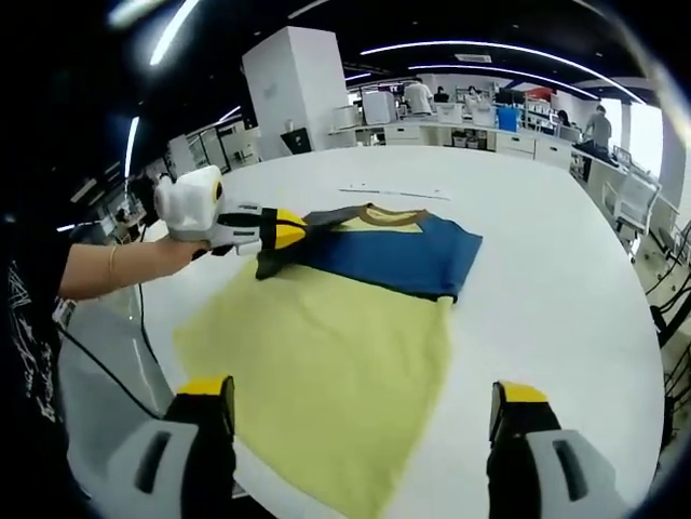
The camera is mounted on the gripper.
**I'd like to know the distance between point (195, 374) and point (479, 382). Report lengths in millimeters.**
Roughly 326 millimeters

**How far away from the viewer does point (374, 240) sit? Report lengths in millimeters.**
Roughly 361 millimeters

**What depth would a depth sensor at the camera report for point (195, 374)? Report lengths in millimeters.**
Roughly 218 millimeters

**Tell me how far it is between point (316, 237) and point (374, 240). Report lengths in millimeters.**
Roughly 108 millimeters

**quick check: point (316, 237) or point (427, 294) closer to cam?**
Point (427, 294)

